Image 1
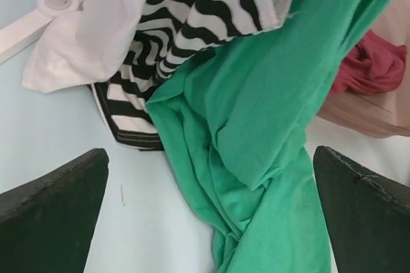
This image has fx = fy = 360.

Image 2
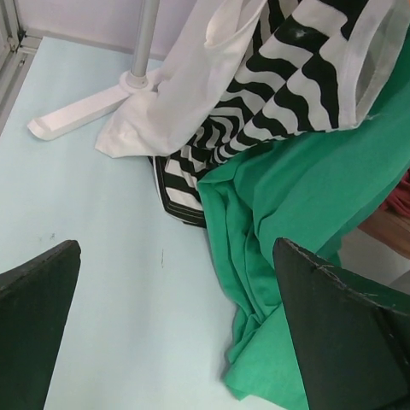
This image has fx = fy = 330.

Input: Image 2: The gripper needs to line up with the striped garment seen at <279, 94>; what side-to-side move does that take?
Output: 0.087 metres to the right
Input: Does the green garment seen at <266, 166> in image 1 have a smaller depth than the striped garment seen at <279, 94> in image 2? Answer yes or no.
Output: no
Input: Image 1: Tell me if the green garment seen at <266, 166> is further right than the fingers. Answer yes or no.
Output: yes
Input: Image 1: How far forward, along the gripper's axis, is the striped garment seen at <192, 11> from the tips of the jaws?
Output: 0.166 metres
